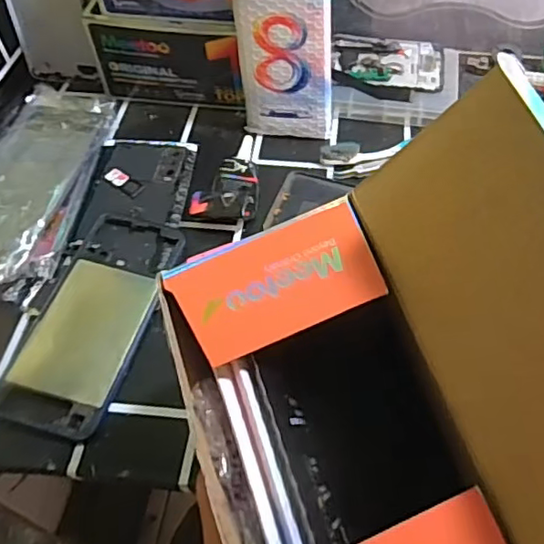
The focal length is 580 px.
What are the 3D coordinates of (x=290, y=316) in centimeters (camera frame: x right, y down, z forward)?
(0.9, 1.6, 24.9)

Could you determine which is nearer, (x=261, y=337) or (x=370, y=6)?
(x=261, y=337)

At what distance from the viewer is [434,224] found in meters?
0.225

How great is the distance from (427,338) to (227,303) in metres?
0.084

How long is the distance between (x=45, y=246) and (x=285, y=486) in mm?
308

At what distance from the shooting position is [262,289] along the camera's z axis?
0.832 feet

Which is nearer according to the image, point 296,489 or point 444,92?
point 296,489

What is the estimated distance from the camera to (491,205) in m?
0.202

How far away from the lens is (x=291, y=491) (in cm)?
24.2

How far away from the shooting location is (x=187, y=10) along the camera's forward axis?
473mm

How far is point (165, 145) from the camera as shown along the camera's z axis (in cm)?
52.7

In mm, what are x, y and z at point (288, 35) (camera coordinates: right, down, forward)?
(15, -199, 453)

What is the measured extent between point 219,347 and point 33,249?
0.263m

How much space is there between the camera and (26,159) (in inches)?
19.52

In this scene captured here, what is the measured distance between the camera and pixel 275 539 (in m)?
0.239

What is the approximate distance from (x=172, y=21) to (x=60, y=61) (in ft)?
0.541

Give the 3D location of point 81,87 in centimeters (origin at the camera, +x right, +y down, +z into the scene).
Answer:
(-19.5, -19.6, 59.6)

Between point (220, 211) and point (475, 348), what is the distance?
0.290m

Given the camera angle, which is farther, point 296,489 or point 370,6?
point 370,6

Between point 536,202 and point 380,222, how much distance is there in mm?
75

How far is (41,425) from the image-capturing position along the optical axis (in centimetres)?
40.7
